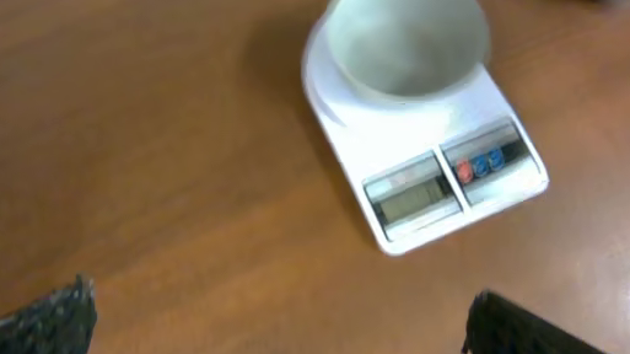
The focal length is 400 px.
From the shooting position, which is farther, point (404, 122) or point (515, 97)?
point (515, 97)

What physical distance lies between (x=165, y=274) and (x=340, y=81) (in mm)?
222

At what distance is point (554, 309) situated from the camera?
327 millimetres

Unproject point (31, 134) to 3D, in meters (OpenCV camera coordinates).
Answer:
(-0.279, -0.042, 0.370)

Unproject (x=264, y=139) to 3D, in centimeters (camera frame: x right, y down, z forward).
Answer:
(-4.7, -3.5, 36.8)

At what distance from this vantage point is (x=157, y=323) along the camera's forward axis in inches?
12.67

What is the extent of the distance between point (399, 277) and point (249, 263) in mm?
124

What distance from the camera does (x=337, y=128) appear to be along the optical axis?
1.135 ft

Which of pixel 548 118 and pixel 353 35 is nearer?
pixel 353 35

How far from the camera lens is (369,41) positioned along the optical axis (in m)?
0.348

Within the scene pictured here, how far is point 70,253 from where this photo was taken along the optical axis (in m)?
0.337

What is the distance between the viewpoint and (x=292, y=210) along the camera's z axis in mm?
349

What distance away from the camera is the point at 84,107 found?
37.8 centimetres

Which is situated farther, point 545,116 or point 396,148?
point 545,116

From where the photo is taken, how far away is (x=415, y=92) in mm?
333

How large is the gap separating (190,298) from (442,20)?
0.310 m

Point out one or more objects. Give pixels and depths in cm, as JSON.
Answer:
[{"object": "scale", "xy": [435, 180], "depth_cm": 33.7}]

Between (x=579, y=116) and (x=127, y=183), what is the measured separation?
417mm
